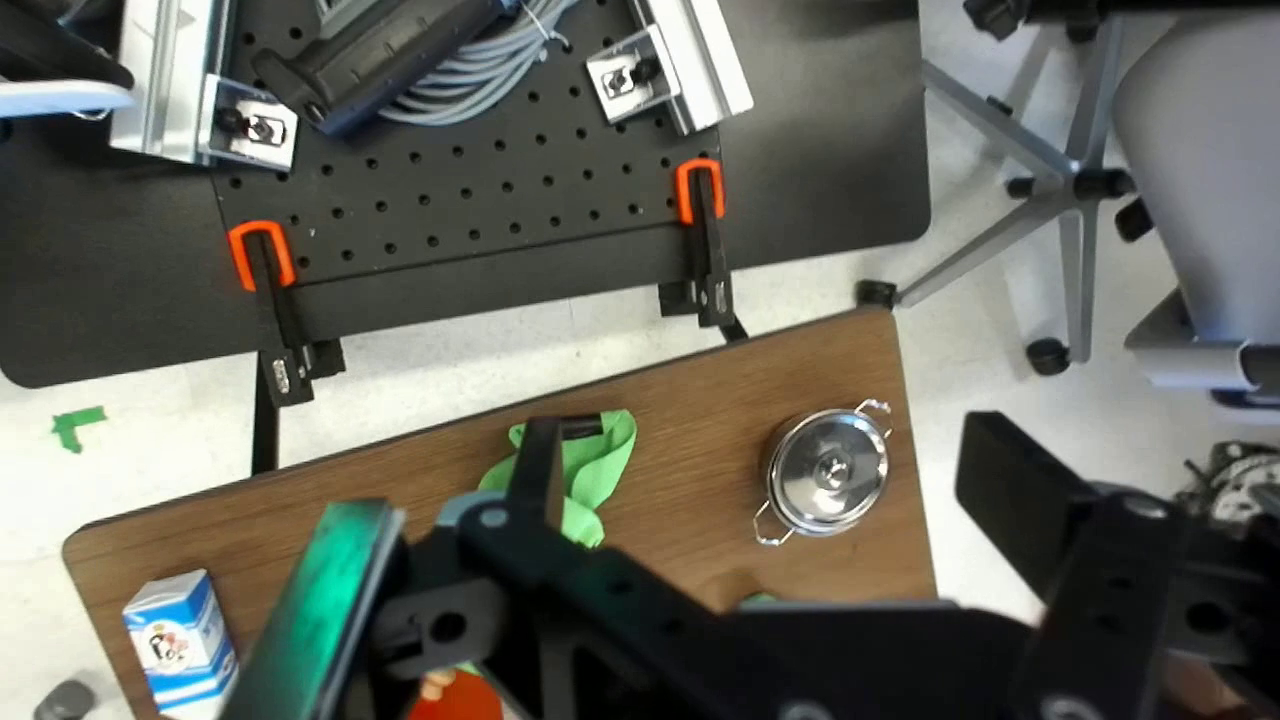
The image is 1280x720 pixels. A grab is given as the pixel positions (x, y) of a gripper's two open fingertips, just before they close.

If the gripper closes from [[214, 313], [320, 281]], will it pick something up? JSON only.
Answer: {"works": true}

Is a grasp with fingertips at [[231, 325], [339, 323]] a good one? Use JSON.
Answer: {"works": true}

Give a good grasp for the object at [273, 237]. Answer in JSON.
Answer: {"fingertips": [[249, 316], [308, 309]]}

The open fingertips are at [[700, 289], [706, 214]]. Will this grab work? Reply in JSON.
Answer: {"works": false, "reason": "too_narrow"}

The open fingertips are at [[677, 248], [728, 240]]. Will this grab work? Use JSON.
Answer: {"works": true}

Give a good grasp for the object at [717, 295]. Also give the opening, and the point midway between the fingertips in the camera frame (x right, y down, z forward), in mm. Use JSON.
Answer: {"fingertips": [[674, 247], [731, 240]], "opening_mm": 38, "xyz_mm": [39, -76, 471]}

